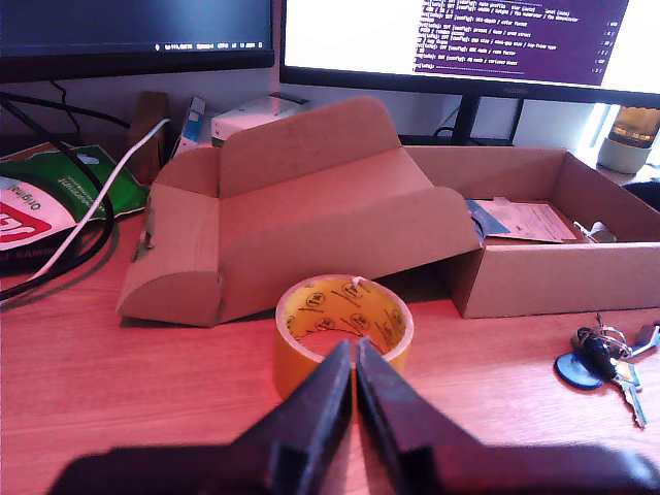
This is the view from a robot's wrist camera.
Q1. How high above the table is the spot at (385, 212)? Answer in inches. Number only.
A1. 4

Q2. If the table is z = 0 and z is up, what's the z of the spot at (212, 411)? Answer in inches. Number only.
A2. 0

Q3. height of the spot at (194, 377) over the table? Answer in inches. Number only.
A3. 0

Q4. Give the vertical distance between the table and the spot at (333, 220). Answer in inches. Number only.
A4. 3

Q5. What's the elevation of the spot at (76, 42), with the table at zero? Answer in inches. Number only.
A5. 6

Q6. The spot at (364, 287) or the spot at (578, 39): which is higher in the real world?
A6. spot at (578, 39)

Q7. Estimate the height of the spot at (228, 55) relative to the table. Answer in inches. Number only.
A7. 5

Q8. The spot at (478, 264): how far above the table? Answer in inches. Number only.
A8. 2

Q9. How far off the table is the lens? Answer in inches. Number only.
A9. 9

